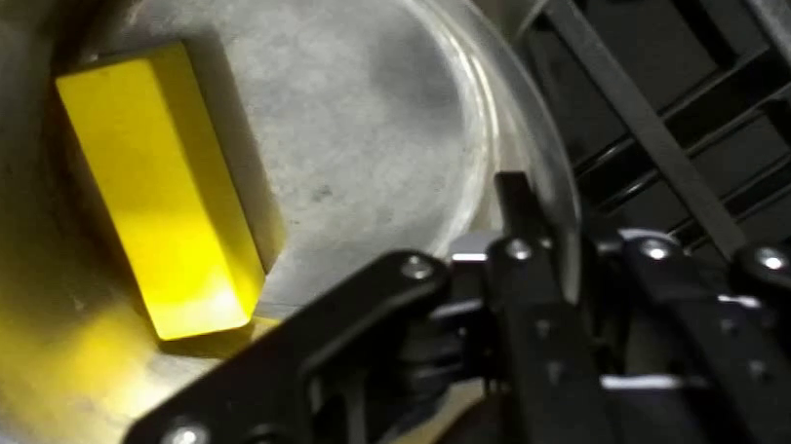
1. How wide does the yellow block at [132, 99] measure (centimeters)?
~3.6 cm
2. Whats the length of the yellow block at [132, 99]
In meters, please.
~0.084 m
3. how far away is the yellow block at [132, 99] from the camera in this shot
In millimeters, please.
~196 mm
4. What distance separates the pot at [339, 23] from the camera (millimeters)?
~211 mm
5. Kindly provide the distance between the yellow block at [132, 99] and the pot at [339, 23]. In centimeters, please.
~6.2 cm
